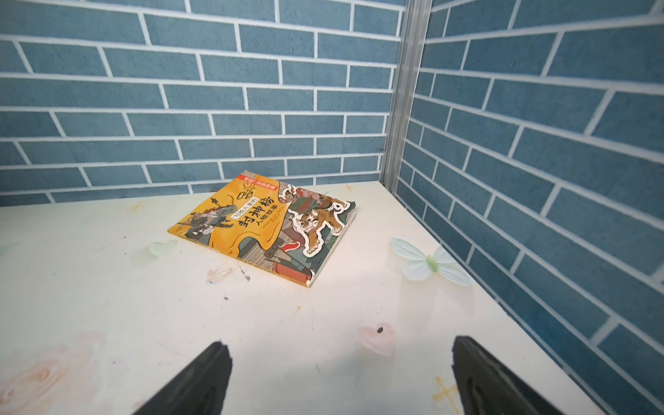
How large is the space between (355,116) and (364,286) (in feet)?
1.041

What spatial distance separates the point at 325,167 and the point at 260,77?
0.194m

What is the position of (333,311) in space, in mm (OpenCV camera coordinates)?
(0, 98, 249)

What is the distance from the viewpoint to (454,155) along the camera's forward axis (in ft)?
1.182

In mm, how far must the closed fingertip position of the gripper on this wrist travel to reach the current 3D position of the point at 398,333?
166

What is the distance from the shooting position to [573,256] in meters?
0.225

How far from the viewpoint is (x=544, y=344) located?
0.256 m

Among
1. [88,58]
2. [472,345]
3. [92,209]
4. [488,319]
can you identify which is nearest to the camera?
[472,345]

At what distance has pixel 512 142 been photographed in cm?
27.3

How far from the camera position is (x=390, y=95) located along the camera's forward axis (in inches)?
18.04

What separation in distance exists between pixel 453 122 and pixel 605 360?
0.982 ft

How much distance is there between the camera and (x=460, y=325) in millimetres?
252

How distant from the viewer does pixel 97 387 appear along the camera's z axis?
0.179m

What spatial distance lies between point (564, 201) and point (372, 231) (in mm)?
224

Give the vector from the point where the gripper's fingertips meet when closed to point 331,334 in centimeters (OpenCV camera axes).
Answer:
(-0.3, 6.0, 13.3)

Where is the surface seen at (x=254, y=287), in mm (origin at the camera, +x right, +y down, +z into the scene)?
(-91, 79, 267)

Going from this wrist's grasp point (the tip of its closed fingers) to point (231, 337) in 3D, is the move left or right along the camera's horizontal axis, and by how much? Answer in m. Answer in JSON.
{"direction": "left", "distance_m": 0.096}

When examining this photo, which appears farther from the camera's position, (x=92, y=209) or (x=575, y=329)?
(x=92, y=209)

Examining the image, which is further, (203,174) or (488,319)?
(203,174)

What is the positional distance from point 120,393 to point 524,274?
401 millimetres

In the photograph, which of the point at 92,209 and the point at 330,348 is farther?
the point at 92,209

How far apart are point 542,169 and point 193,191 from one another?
541 mm

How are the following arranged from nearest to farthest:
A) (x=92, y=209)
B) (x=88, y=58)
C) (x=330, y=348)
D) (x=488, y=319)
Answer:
(x=330, y=348), (x=488, y=319), (x=88, y=58), (x=92, y=209)

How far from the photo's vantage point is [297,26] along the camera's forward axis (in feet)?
1.227

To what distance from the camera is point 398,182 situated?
50.9 cm

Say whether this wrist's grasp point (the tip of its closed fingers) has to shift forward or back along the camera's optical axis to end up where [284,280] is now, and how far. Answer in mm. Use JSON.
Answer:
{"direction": "forward", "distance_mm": 182}

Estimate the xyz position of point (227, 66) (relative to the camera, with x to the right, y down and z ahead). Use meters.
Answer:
(-0.173, -0.224, 0.379)
